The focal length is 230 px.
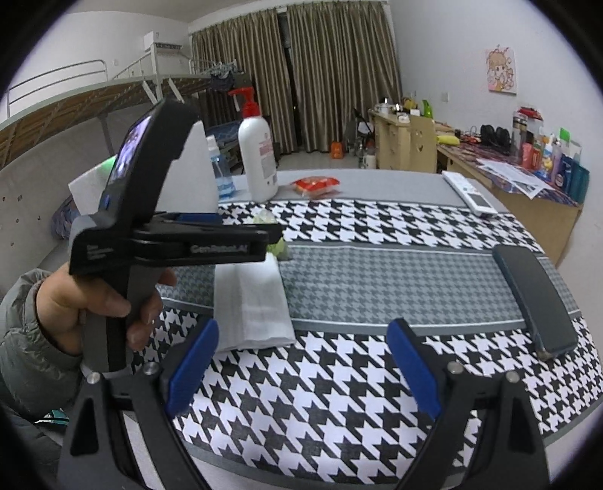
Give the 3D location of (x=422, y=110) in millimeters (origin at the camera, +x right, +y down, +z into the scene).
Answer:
(1409, -1710, 2028)

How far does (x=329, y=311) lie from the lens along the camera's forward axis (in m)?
0.195

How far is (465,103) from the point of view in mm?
1120

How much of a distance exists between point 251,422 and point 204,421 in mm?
36

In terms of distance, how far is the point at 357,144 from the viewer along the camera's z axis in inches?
115.06

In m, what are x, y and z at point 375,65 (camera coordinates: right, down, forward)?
(1.121, -2.938, 2.496)

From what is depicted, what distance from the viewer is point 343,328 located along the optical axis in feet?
0.591

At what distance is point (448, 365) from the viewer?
0.068m

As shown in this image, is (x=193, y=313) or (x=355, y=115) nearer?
(x=193, y=313)

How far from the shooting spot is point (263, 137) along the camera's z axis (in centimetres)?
33.2

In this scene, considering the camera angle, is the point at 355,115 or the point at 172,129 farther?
the point at 355,115

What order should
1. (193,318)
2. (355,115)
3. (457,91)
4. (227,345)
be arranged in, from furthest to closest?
(355,115) → (457,91) → (193,318) → (227,345)

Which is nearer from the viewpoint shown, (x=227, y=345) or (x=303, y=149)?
(x=227, y=345)

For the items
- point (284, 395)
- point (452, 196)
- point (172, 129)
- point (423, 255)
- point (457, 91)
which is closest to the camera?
point (172, 129)

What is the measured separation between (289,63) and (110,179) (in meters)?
4.085

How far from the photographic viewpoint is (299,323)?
189 mm

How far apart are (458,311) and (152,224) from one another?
240 millimetres

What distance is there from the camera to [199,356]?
0.087 meters

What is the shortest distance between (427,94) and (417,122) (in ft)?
5.381

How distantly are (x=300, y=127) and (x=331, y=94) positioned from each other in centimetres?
77.5

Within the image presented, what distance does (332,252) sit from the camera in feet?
0.851

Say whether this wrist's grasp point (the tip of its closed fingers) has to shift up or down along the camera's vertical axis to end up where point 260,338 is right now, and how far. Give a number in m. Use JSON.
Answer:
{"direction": "down", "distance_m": 0.026}

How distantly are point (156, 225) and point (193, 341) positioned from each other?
6.1 cm

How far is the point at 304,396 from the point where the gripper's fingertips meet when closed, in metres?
0.061

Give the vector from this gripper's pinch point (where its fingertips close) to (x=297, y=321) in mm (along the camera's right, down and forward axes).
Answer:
(-5, 18, 62)

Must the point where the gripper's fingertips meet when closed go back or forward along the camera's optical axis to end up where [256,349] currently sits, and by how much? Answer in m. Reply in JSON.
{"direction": "forward", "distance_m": 0.043}

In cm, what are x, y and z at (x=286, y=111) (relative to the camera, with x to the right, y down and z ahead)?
(-25.1, -236.0, 321.0)
